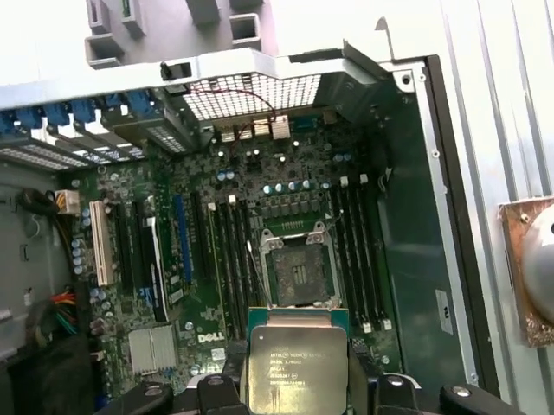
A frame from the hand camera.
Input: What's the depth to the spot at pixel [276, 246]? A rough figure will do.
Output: 352mm.
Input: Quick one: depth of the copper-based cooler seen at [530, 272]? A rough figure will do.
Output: 357mm.
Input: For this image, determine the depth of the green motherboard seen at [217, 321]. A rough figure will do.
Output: 353mm.
